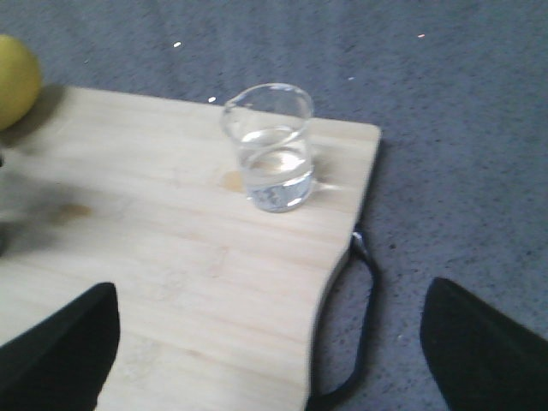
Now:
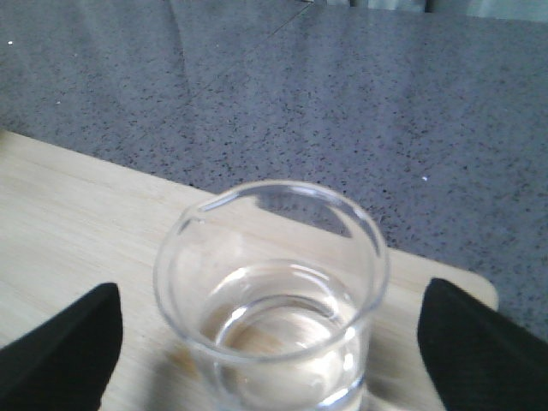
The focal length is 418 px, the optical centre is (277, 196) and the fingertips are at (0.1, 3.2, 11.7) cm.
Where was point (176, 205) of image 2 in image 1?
[201, 116]
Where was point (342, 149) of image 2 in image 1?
[299, 66]
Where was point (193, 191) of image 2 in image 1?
[209, 106]
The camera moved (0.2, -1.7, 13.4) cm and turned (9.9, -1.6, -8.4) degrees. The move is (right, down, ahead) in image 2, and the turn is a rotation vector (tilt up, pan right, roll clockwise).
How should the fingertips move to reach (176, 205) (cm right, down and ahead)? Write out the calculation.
In image 1: (201, 116)
Lens distortion: small
Corrected for the turn = (201, 116) rotated by (-9.9, 1.6, 8.4) degrees = (221, 180)
Shift in x = 221 - 176 = 45 px
Pixels from centre = 221 - 277 = -56 px
Depth = (focal length × move right - pixels from centre × move ahead) / shift = (418 × 0.2 - (-56) × 13.4) / 45 = (83.6 - (-750.4)) / 45 = 834 / 45 = 18.5 cm
Right of the camera = (x - centre x) × depth / focal length = (176 - 277) × 18.5 / 418 = -4.5 cm
Down from the camera = (y - centre y) × depth / focal length = (205 - 196) × 18.5 / 418 = 0.4 cm
From the fingertips = (right, down, depth) - fingertips = (-4.5, 0.4, 18.5) - (0.1, 3.2, 11.7) = (-4.6, -2.8, 6.8) cm
Between the fingers? no
